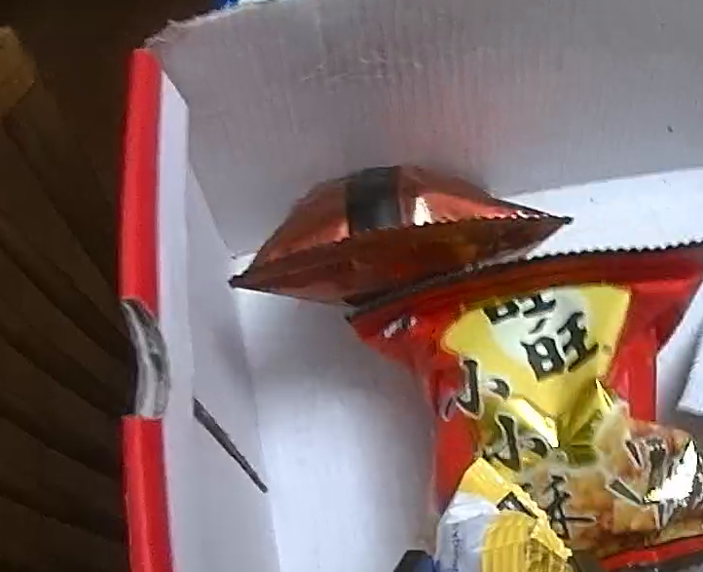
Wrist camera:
the spot at (450, 167) depth estimate = 27.0 cm
the spot at (144, 560) depth estimate = 12.1 cm
the spot at (638, 129) depth estimate = 26.4 cm
the spot at (83, 339) depth estimate = 58.5 cm
the spot at (247, 222) depth estimate = 27.4 cm
